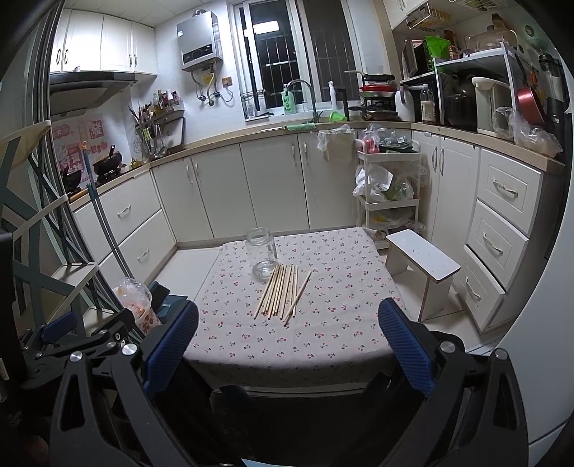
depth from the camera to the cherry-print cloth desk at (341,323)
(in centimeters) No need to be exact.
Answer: around 44cm
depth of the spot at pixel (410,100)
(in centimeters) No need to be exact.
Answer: around 112cm
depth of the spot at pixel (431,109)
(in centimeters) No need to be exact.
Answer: around 93cm
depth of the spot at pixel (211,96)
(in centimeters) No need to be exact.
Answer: around 156cm
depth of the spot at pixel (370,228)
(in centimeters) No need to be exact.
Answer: around 127cm
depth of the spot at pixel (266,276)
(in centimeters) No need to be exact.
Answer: around 63cm
